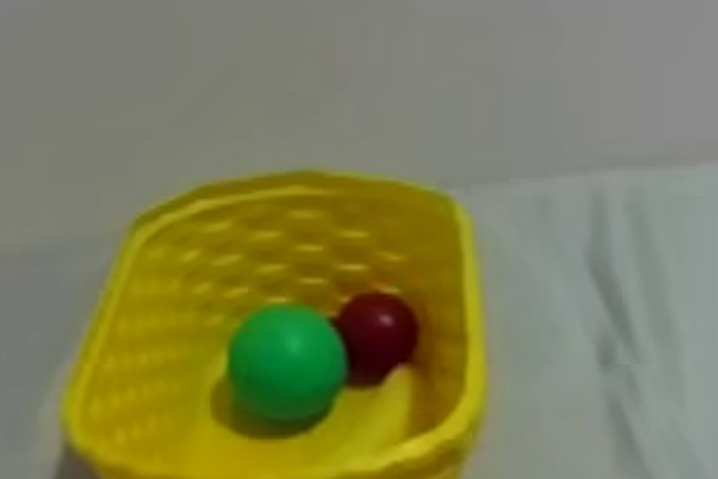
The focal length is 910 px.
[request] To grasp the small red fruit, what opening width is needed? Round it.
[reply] Somewhere near 5cm.
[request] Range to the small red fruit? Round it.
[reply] Roughly 52cm.
